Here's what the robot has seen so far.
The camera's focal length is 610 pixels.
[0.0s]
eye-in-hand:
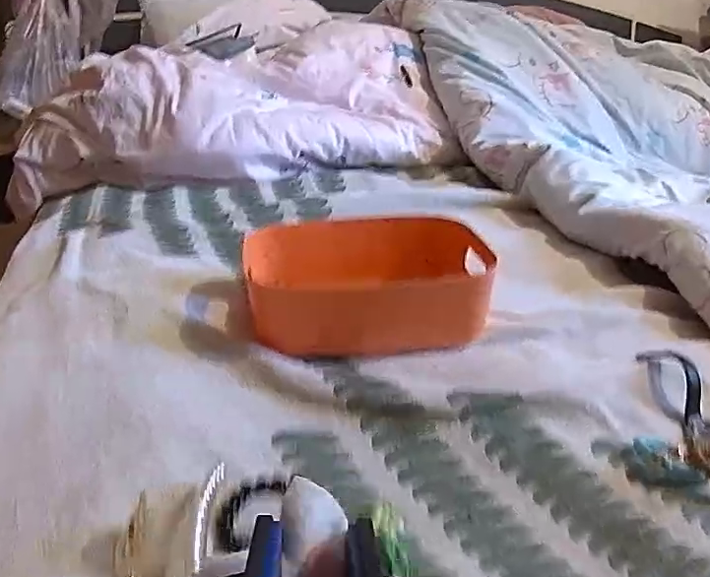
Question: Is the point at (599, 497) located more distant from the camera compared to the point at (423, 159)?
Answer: nope

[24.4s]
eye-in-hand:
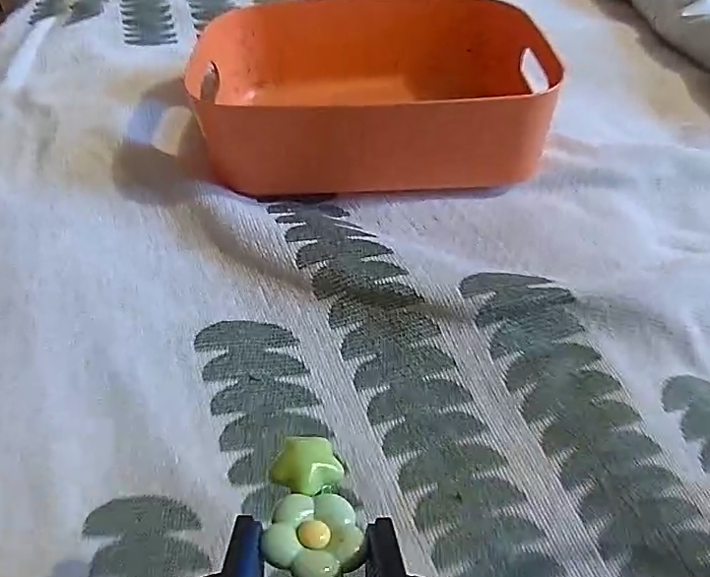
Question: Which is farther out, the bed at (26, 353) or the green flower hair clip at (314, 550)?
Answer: the bed

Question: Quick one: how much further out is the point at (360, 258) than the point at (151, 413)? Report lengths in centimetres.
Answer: 5 centimeters

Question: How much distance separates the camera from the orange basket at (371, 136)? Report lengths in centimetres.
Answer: 29 centimeters

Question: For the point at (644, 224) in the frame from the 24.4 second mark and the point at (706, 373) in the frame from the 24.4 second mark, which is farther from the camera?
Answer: the point at (644, 224) in the frame from the 24.4 second mark

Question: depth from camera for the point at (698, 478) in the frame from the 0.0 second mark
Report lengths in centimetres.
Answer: 33 centimeters

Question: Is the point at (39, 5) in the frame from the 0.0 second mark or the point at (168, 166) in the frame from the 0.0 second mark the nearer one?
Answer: the point at (168, 166) in the frame from the 0.0 second mark

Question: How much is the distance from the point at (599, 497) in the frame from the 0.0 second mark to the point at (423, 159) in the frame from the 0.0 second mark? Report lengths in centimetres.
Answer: 76 centimeters

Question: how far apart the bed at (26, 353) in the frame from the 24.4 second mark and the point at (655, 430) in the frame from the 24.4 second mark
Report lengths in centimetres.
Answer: 28 centimeters

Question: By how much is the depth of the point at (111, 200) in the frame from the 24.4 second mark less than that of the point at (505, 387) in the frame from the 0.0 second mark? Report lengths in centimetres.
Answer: 11 centimeters

